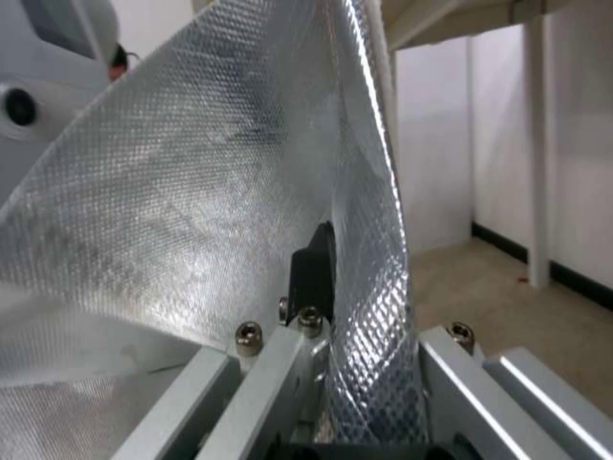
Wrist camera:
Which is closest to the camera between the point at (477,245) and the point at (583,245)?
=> the point at (583,245)
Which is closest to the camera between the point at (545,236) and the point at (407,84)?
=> the point at (545,236)
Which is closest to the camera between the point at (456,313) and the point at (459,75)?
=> the point at (456,313)
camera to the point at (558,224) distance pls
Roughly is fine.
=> 103 centimeters
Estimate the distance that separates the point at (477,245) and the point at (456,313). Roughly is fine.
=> 50 centimeters
